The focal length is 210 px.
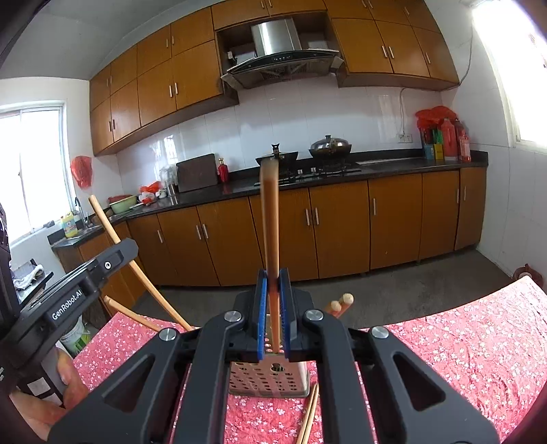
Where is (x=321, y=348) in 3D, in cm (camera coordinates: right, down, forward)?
(1.6, 4.3, 6.2)

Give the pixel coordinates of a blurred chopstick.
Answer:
(270, 221)

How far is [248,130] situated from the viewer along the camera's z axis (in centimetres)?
173.2

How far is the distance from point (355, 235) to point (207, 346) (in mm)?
1399

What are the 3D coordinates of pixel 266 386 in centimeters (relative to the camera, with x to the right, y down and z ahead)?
(-0.9, 23.5, 23.4)

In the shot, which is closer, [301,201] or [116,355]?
[116,355]

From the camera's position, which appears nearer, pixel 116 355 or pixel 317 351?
pixel 317 351

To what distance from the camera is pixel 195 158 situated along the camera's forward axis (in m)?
1.816

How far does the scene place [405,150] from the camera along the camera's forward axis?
157.6 cm

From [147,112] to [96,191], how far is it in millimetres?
1044

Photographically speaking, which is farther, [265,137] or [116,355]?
[265,137]

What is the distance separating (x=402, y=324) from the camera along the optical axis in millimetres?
323

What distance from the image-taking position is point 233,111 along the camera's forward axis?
169.0 centimetres

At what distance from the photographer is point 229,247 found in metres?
1.468

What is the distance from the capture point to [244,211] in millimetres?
1362

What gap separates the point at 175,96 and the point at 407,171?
5.894 ft

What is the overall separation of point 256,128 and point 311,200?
894 mm

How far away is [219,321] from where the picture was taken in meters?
0.074
